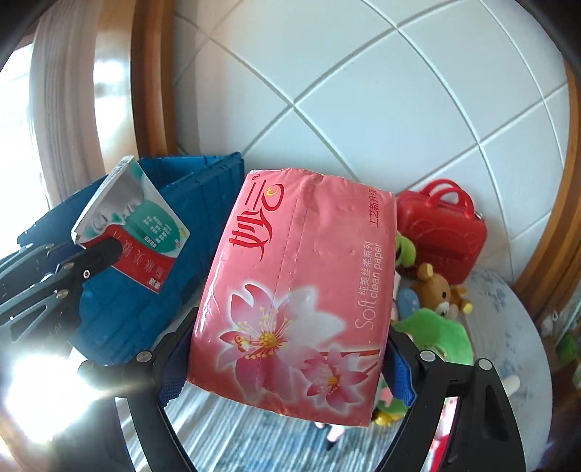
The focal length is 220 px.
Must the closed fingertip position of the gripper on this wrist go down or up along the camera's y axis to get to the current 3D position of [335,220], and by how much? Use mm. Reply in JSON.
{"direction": "up", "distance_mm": 48}

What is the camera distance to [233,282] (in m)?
0.089

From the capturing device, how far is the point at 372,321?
0.253 ft

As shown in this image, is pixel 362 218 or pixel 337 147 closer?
pixel 362 218

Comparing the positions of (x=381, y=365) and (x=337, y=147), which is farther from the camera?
(x=337, y=147)

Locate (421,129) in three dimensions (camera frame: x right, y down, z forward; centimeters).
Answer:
(39.0, -34.2, 49.3)

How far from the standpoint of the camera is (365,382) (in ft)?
0.228

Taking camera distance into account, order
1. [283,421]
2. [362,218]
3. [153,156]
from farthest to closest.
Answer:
1. [153,156]
2. [283,421]
3. [362,218]

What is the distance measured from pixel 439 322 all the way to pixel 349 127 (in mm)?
551

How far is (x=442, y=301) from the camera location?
1.273ft

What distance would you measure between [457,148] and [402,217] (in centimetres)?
31.1

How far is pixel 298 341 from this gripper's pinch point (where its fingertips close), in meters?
0.054

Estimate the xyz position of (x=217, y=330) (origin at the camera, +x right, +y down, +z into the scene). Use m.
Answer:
(-0.027, 0.033, 0.081)

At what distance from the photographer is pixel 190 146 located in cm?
73.6

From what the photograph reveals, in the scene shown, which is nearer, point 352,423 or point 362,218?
point 352,423

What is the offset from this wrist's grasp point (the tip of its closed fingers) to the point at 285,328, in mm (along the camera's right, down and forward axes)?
(-1, -7, -51)

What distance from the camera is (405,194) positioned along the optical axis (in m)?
0.541

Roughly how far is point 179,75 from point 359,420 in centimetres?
95.8

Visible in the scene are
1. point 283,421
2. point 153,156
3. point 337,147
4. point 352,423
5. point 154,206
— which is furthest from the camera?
point 153,156

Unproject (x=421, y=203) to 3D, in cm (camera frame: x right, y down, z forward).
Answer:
(34.8, -11.4, 49.1)

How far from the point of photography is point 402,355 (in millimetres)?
69

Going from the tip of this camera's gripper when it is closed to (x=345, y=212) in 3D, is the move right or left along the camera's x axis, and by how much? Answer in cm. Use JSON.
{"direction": "right", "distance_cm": 2.5}

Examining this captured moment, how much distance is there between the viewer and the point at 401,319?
376 millimetres

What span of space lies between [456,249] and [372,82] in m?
0.520

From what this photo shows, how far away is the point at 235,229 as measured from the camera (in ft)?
0.328

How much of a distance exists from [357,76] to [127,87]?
2.498ft

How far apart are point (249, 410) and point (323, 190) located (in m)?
0.399
